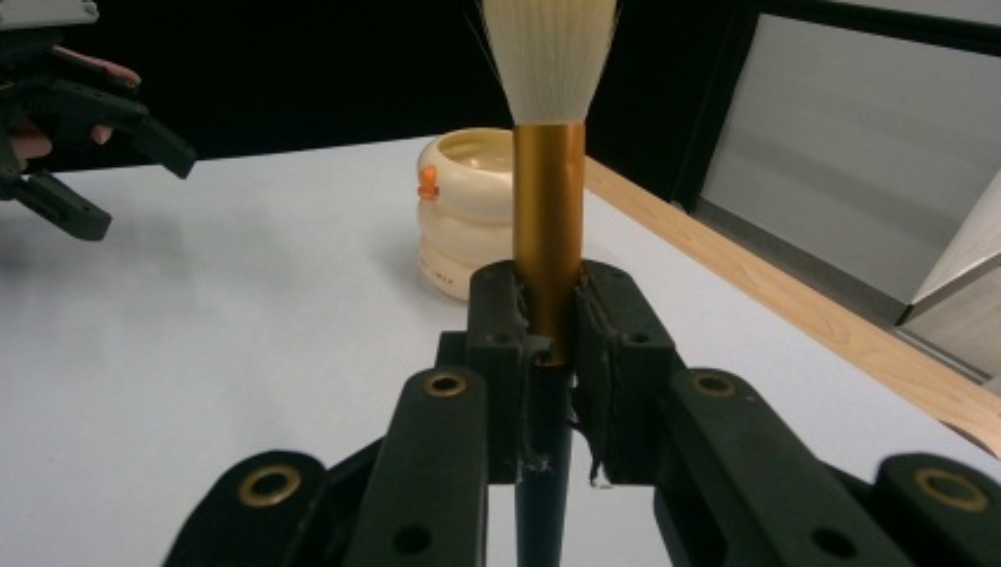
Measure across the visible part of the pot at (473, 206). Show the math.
True size ~ 12.1 cm
Edges: (463, 131), (463, 301)
Size in the image = 301 - 131 = 170 px
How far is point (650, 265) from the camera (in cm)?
43.0
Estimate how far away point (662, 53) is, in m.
1.244
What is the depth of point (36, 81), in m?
0.296
